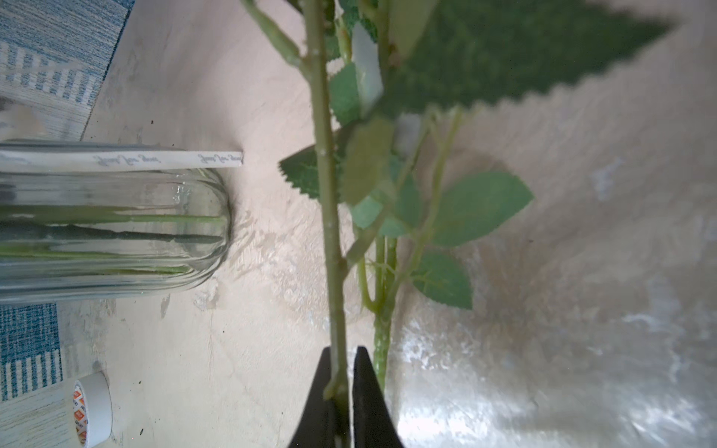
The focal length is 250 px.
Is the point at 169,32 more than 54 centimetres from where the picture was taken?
no
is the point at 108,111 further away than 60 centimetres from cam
no
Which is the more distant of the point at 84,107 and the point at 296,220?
the point at 84,107
